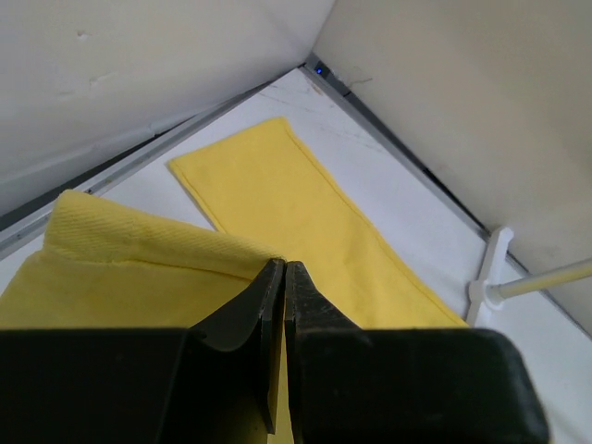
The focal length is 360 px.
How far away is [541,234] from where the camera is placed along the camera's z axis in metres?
0.690

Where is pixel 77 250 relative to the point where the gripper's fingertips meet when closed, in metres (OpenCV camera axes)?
(-0.087, -0.007, 0.001)

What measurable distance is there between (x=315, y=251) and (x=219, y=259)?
1.171ft

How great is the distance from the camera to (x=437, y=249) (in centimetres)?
63.3

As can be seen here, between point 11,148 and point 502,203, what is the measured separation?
75.3cm

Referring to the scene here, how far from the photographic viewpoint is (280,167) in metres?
0.553

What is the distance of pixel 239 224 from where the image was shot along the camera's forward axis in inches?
18.71

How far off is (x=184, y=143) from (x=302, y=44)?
0.320 meters

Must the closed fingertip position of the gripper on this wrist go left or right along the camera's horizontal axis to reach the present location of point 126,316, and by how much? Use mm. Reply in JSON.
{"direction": "left", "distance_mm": 72}

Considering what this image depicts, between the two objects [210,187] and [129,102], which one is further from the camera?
[210,187]

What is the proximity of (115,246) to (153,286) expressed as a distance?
25 mm

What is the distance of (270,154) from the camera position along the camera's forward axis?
555mm

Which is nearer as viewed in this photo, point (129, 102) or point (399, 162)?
point (129, 102)

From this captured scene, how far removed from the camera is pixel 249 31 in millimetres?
489

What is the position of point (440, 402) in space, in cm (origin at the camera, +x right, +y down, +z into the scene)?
(1.2, 1.5, 3.0)

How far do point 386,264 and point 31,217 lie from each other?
0.472 m

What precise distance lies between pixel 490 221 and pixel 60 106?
0.737m

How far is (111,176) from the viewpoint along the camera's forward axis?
45.9 centimetres

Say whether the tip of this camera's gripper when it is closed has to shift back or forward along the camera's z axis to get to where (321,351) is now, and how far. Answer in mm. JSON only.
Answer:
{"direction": "back", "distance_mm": 117}

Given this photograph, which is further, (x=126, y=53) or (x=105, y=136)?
(x=105, y=136)

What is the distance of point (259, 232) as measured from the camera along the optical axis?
484 millimetres

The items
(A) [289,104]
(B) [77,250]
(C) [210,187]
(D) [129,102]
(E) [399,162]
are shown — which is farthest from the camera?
(E) [399,162]

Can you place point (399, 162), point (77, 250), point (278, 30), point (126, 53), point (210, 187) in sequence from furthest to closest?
point (399, 162), point (278, 30), point (210, 187), point (126, 53), point (77, 250)

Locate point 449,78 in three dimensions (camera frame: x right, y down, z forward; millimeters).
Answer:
(254, -252, 606)

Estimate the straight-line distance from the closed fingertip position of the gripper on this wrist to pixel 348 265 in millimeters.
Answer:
386

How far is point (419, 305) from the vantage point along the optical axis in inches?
21.83

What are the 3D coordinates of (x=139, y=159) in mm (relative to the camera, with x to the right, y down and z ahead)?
(-216, -92, 488)
